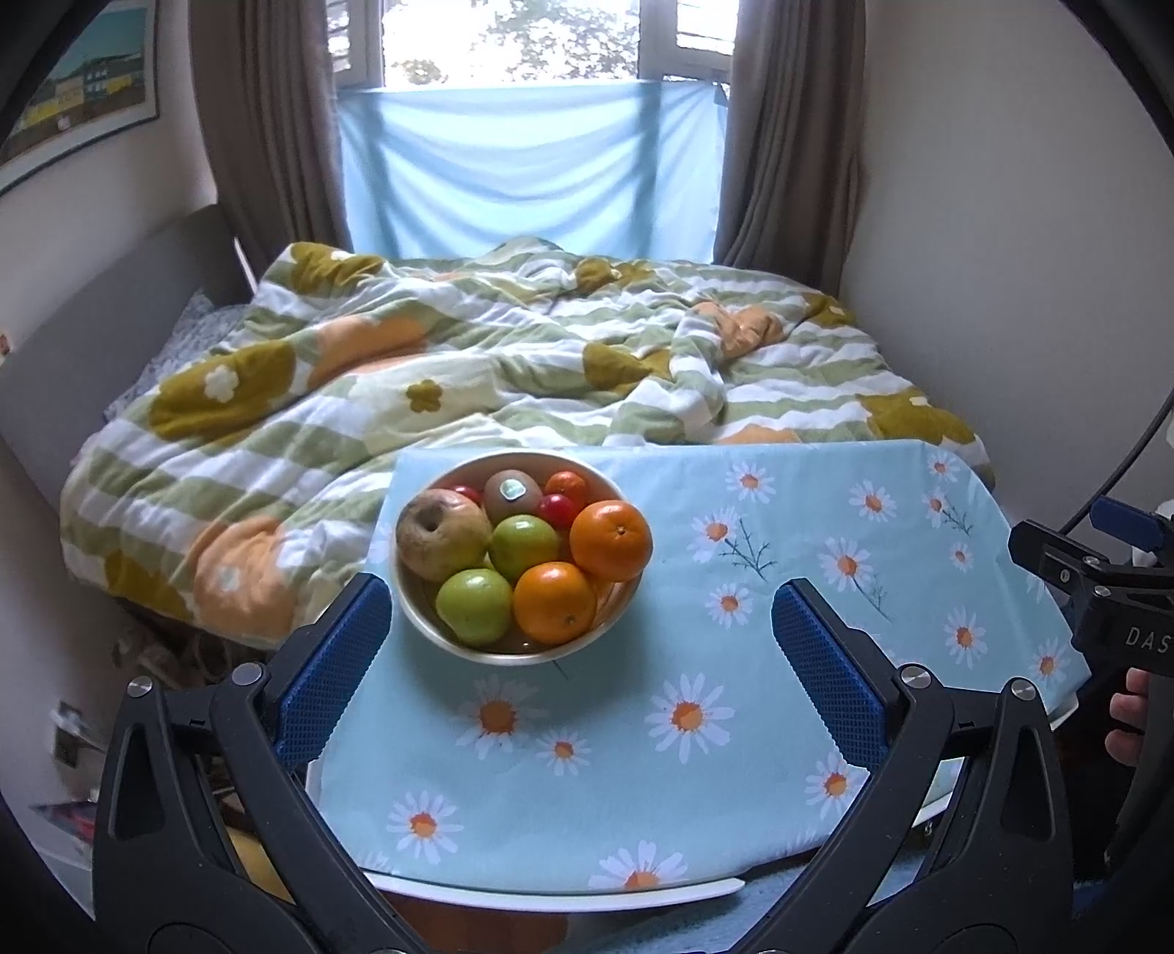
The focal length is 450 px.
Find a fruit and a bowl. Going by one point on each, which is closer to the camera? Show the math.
Fruit: pixel (525, 558), depth ≈ 31.0 cm
Bowl: pixel (469, 644), depth ≈ 28.2 cm
Compare the depths: 28.2 < 31.0
Closer to the camera: bowl
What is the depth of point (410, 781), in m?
0.227
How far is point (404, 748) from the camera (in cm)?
24.4
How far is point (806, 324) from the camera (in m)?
1.024
